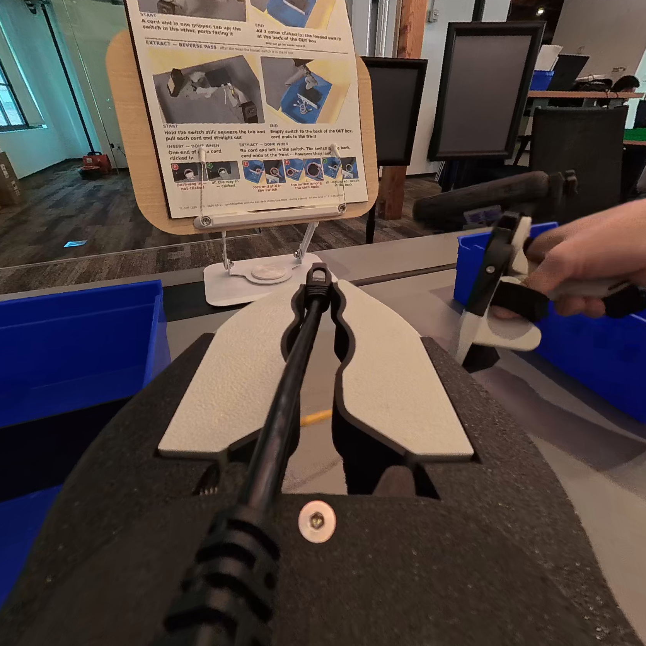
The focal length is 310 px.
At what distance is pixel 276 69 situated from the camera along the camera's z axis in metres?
0.393

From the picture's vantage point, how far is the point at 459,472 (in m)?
0.063

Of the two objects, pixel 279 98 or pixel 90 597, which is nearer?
pixel 90 597

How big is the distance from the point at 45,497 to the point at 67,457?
39 mm

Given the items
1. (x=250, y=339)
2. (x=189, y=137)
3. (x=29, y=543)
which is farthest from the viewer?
(x=189, y=137)

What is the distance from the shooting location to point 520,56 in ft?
2.533

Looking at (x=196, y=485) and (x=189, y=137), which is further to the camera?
(x=189, y=137)

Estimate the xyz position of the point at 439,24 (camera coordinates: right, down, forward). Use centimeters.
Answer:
(162.9, -420.5, 411.4)

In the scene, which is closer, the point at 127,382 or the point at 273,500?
the point at 273,500

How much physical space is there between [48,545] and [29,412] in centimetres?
36.4

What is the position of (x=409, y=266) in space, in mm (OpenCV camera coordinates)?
(172, -115, 616)

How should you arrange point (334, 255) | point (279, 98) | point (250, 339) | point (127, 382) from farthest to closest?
point (334, 255), point (279, 98), point (127, 382), point (250, 339)

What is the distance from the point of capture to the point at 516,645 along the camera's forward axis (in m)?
0.041

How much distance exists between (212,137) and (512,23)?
0.868 m

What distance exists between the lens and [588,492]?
0.261m

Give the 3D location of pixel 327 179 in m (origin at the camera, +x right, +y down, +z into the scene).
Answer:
(0.006, -0.213, 0.445)

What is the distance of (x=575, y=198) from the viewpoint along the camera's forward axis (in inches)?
44.27

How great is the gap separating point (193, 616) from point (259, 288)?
1.644 feet

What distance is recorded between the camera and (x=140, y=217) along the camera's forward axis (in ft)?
11.147

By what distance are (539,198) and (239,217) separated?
327 mm

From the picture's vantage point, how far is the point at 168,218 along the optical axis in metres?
0.387

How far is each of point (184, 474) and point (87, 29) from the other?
7.257 meters

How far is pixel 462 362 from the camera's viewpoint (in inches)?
10.53
